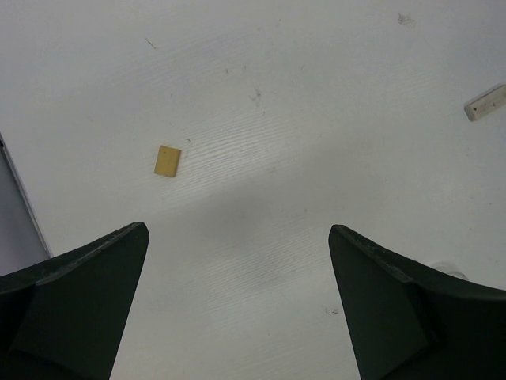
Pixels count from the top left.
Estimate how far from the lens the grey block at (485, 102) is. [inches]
14.3 inches

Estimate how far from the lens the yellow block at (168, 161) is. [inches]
13.5 inches

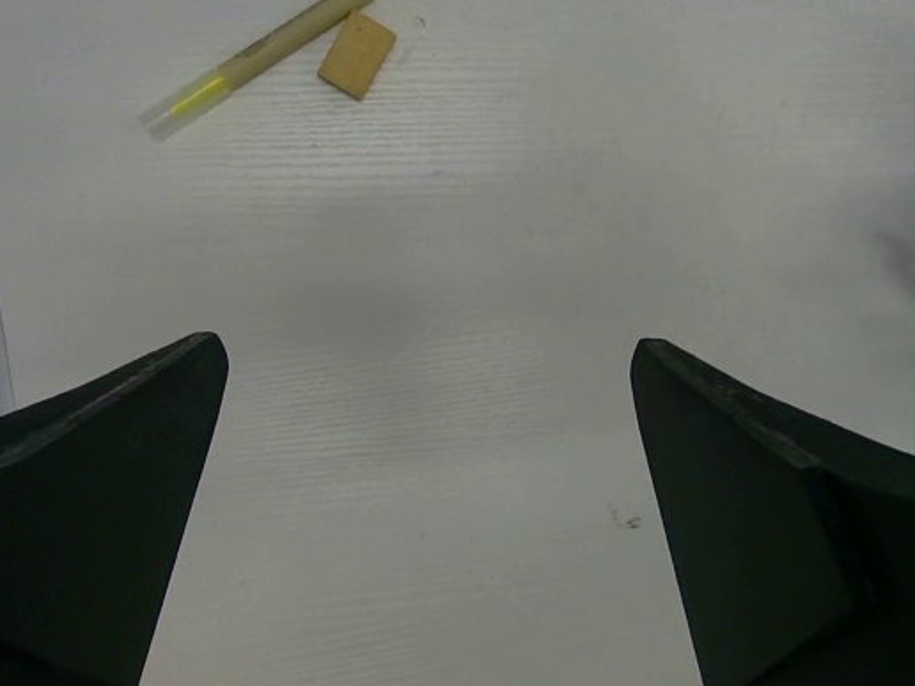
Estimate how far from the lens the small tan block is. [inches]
11.8 inches

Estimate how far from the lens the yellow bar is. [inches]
11.7 inches

